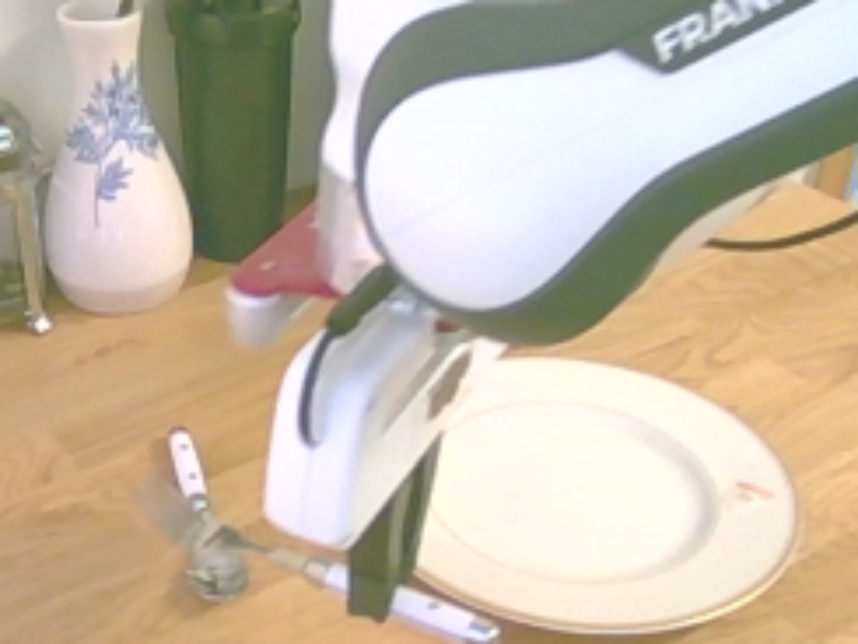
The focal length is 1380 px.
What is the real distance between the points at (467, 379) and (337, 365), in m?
0.128
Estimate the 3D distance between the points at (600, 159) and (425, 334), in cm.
18.7
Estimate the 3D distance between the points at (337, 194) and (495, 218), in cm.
15.2
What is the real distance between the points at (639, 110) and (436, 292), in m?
0.077
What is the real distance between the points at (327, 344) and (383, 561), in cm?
16.4
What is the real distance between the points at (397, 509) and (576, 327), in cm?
22.4
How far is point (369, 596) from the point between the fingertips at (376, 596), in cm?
1.4
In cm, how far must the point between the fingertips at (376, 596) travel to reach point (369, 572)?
2.9
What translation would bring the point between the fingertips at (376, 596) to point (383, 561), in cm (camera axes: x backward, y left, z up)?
3.5, 0.0, 1.9
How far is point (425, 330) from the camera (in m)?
0.531
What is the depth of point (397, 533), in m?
0.609
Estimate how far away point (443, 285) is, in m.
0.387
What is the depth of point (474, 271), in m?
0.377
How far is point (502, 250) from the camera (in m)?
0.369
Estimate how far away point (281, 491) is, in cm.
51.4
